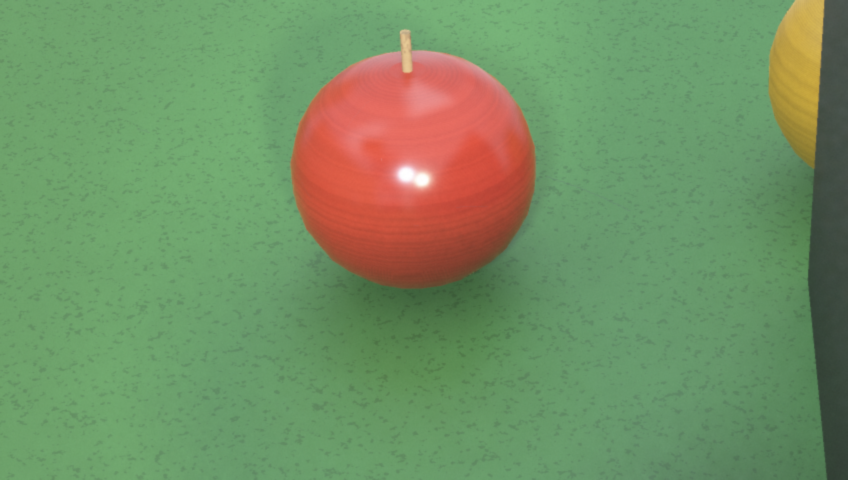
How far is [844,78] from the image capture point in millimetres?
432

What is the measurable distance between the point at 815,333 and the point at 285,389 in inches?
4.87

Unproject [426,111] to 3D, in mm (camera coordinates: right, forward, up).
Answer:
(1, 500, 30)

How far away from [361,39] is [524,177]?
5.61 inches

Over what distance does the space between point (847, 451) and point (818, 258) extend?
0.085 metres

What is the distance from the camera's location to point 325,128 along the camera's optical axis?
1.664ft

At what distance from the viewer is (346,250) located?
511mm

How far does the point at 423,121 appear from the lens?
19.65 inches

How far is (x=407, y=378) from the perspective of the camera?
502 mm

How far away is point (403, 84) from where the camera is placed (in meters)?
0.506

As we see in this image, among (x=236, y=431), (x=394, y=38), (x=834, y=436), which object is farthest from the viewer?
(x=394, y=38)

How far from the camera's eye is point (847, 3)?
1.401 ft

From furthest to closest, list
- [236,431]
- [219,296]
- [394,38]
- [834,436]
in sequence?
[394,38], [219,296], [236,431], [834,436]

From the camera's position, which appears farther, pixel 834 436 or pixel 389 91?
pixel 389 91

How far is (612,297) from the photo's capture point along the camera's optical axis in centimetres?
52.5

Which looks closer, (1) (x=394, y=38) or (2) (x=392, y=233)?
(2) (x=392, y=233)

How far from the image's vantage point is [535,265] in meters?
0.538

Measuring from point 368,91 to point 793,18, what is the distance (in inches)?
4.45

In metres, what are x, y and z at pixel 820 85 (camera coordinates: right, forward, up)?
(0.091, 0.493, 0.035)

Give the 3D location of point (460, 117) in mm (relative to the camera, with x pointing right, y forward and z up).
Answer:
(8, 501, 28)

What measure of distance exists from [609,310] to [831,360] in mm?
77

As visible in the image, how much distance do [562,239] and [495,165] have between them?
0.050 meters
